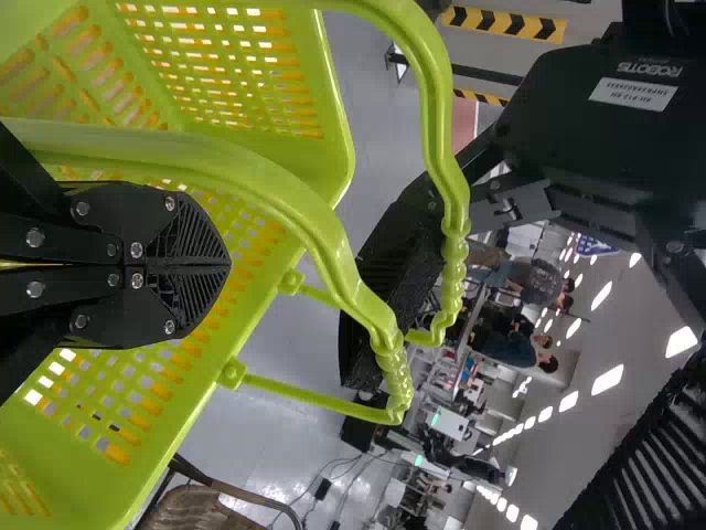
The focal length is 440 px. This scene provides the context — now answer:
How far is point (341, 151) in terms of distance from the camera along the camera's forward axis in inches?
15.15

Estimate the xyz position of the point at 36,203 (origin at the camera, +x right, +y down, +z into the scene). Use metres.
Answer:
(-0.094, -0.017, 0.127)

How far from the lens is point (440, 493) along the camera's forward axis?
7.380 meters

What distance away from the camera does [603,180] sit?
0.185m

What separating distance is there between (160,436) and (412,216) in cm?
24.4

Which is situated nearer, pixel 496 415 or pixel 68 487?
pixel 68 487

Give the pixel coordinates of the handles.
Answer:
[452,255]

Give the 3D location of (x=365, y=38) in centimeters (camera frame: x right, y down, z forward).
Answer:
(4.1, -118.2, 227.3)

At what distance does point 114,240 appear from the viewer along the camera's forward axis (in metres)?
0.151

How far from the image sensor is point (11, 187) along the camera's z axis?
120 mm

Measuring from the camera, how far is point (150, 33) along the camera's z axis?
0.331 metres

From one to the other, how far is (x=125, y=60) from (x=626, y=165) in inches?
14.01

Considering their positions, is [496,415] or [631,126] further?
[496,415]

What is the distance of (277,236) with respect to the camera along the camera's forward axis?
14.99 inches

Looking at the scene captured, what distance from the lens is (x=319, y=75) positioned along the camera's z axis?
1.068ft

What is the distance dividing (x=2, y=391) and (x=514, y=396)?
984.5 centimetres

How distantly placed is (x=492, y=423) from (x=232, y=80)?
968.9 cm

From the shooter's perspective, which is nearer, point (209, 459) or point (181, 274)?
point (181, 274)
